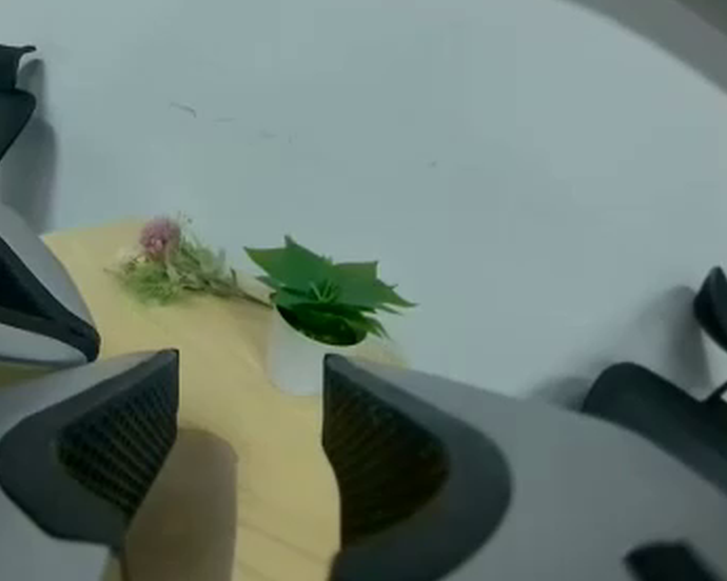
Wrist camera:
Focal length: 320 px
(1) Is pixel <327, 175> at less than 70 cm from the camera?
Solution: yep
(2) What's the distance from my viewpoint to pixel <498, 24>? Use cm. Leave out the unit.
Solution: 34.2
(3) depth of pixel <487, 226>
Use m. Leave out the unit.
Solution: 0.456
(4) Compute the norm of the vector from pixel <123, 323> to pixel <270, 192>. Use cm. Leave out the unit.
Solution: 29.6
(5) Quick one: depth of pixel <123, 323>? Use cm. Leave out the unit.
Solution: 31.2
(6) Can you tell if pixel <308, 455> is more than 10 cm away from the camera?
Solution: yep
